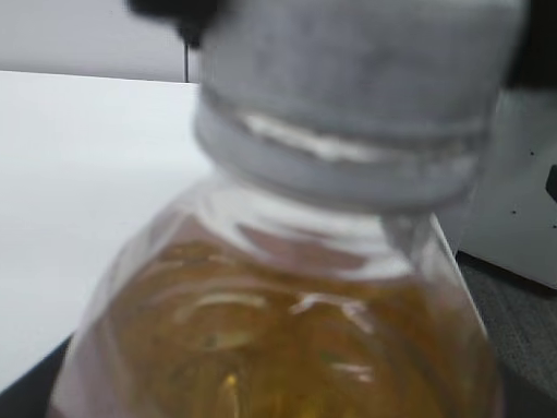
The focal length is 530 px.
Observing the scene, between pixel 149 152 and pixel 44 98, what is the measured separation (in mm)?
175

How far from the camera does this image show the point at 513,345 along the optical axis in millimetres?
1164

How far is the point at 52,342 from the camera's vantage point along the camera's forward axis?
0.956 ft

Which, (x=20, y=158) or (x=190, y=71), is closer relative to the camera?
(x=20, y=158)

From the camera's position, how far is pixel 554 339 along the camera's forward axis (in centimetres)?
118.5

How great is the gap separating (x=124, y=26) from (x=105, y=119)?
0.147 metres

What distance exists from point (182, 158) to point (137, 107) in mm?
126

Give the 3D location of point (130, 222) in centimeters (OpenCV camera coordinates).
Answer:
(-10.9, 1.0, 39.0)

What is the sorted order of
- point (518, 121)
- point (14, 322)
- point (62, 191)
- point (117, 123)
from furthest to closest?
point (518, 121) → point (117, 123) → point (62, 191) → point (14, 322)

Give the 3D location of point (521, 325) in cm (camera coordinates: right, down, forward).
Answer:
(52.4, 25.1, 121.1)

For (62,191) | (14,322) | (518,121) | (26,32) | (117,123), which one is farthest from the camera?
(518,121)

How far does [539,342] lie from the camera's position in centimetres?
117.5

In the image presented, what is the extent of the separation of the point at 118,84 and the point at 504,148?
90.4 centimetres

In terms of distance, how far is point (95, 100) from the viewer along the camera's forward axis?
22.54 inches

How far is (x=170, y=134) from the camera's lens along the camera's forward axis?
1.695ft

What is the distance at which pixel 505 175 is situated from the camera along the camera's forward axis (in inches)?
48.49

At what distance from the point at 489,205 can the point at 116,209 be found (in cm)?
106.9

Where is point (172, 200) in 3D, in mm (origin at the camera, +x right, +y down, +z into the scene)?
(-84, -7, 421)

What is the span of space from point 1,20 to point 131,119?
232 millimetres

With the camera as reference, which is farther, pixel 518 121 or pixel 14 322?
pixel 518 121

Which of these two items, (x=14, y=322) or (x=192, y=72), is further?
(x=192, y=72)

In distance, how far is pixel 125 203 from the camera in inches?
16.13

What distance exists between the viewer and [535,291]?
4.306ft
